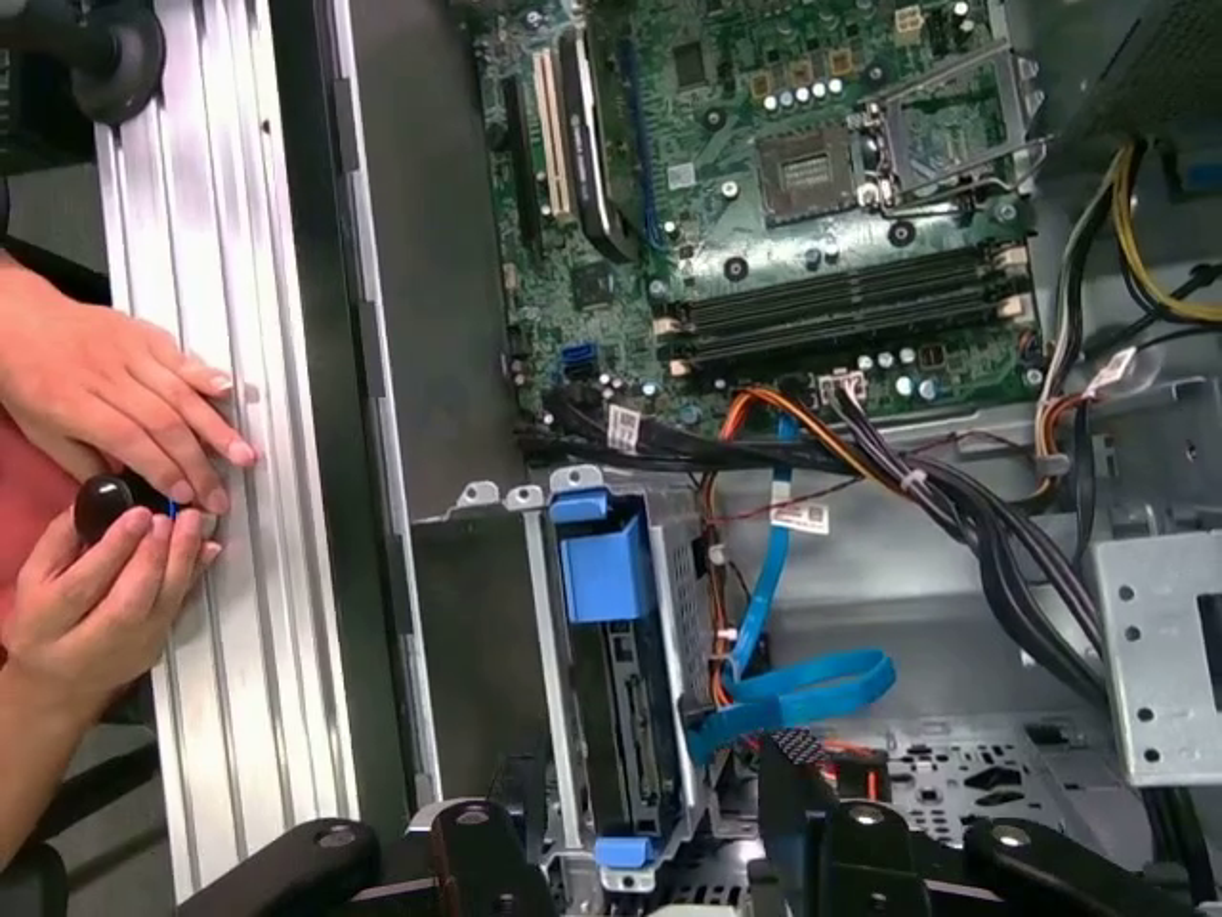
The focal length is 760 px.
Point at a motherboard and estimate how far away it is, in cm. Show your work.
Pixel: (749, 191)
Endpoints: (496, 221), (1018, 189)
Size in the image = √((1018 − 496)² + (221 − 189)²) = 523 px
Physical size ≈ 24.9 cm
Depth = focal length × physical size / size in the image = 760 × 24.9 / 523 = 36.2 cm
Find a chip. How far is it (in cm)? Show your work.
Pixel: (808, 182)
Endpoints: (760, 182), (850, 167)
Size in the image = √((850 − 760)² + (182 − 167)²) = 91 px
Physical size ≈ 4.1 cm
Depth = focal length × physical size / size in the image = 760 × 4.1 / 91 = 34.2 cm
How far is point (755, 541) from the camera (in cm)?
38.1
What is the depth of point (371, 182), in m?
0.253
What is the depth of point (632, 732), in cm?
23.7
